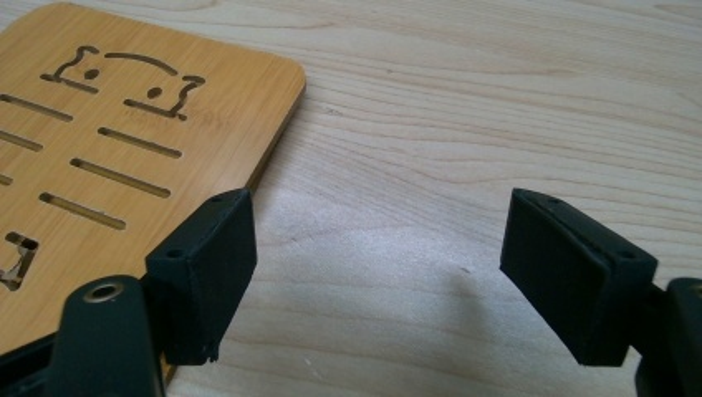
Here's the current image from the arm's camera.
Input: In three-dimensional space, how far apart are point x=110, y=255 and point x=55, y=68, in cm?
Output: Somewhere around 9.6 centimetres.
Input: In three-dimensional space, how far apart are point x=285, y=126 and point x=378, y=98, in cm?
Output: Somewhere around 4.1 centimetres.
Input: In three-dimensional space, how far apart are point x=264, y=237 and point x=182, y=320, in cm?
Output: Somewhere around 6.1 centimetres.
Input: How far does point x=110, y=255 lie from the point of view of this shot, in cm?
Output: It's 11.6 centimetres away.
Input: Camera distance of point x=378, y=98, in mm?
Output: 154 millimetres.
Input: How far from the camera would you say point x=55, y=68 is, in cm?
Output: Roughly 15.3 centimetres.
